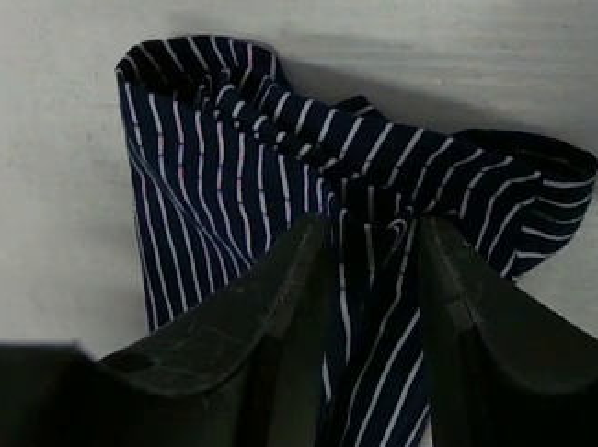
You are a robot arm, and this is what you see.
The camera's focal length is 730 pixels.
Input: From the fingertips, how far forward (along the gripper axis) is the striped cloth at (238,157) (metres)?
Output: 0.036m
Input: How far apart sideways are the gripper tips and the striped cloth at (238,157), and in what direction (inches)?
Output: 1.3in left
